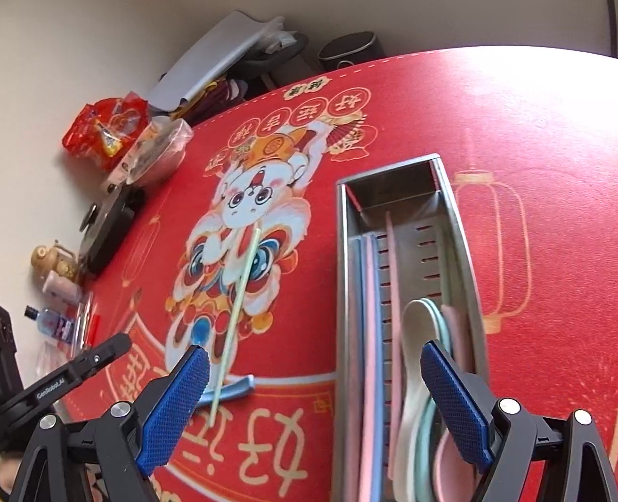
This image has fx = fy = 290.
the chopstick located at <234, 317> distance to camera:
28.7 centimetres
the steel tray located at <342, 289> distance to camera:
20.6 centimetres
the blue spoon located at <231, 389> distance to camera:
24.4 centimetres
